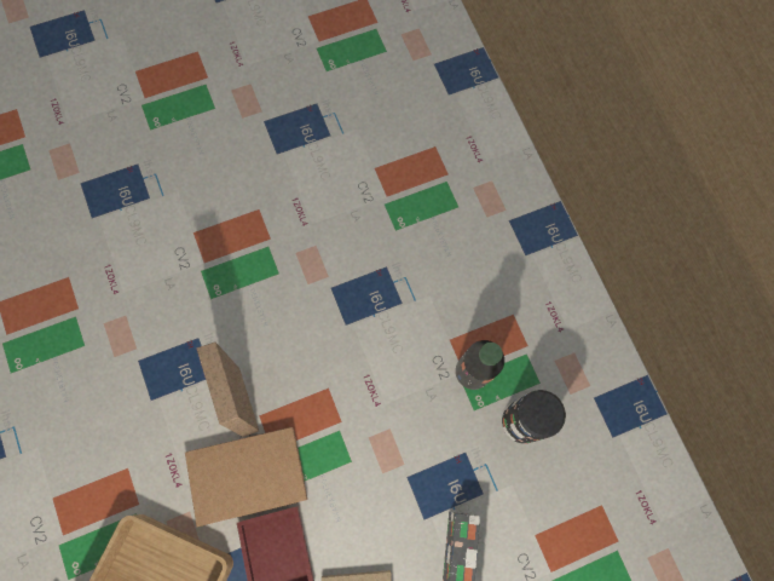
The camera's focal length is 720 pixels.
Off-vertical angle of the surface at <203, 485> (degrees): 90
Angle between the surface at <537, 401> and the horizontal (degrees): 1
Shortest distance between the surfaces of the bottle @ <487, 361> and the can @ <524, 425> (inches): 1.8
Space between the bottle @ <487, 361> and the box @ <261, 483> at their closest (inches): 10.3
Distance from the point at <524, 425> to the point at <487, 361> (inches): 4.1
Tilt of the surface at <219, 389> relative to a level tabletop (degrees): 0
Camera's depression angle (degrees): 74
